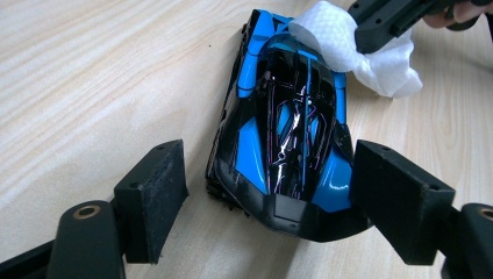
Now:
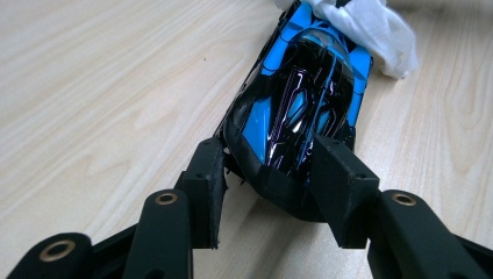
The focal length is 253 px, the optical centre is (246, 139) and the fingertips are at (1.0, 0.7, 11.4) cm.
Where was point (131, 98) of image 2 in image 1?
[122, 85]
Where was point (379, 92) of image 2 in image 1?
[379, 108]
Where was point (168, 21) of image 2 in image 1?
out of view
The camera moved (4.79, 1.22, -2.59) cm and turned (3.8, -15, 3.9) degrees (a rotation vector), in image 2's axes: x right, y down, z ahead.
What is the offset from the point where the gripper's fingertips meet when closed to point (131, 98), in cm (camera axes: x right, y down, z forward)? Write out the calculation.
Same point in image 1: (122, 85)
Lens distortion: small
Corrected for the turn = (122, 85) rotated by (-3.8, 15, -3.9) degrees = (195, 112)
Shift in x = 195 - 131 = 64 px
Pixels from centre = 195 - 246 = -51 px
Depth = (focal length × move right - pixels from centre × move ahead) / shift = (253 × 4.79 - (-51) × (-2.59)) / 64 = (1211.87 - 132.09) / 64 = 1079.78 / 64 = 16.9 cm
Right of the camera = (x - centre x) × depth / focal length = (131 - 246) × 16.9 / 253 = -7.7 cm
Down from the camera = (y - centre y) × depth / focal length = (98 - 139) × 16.9 / 253 = -2.7 cm
From the fingertips = (right, down, depth) - fingertips = (-7.7, -2.7, 16.9) - (1.0, 0.7, 11.4) = (-8.7, -3.4, 5.5) cm
Would closing now pinch that exact spot? no
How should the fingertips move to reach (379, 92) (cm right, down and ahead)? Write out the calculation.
Same point in image 1: (379, 108)
Lens distortion: small
Corrected for the turn = (379, 108) rotated by (-3.8, 15, -3.9) degrees = (475, 107)
Shift in x = 475 - 379 = 96 px
Pixels from centre = 475 - 246 = 229 px
Depth = (focal length × move right - pixels from centre × move ahead) / shift = (253 × 4.79 - 229 × (-2.59)) / 96 = (1211.87 - (-593.11)) / 96 = 1804.98 / 96 = 18.8 cm
Right of the camera = (x - centre x) × depth / focal length = (379 - 246) × 18.8 / 253 = 9.9 cm
Down from the camera = (y - centre y) × depth / focal length = (92 - 139) × 18.8 / 253 = -3.5 cm
From the fingertips = (right, down, depth) - fingertips = (9.9, -3.5, 18.8) - (1.0, 0.7, 11.4) = (8.9, -4.2, 7.4) cm
Would closing now pinch that exact spot? no
